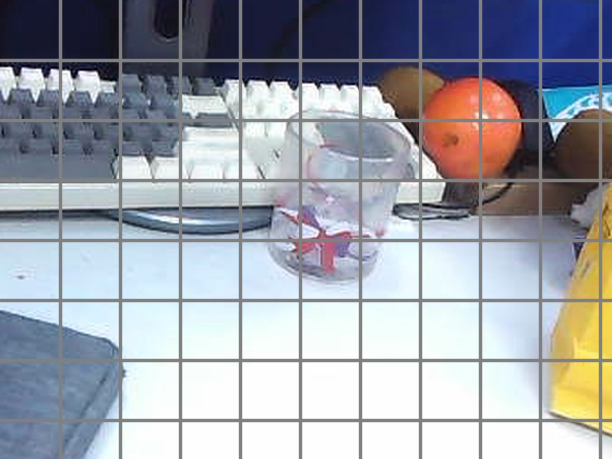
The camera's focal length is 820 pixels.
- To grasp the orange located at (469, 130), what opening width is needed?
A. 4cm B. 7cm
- B
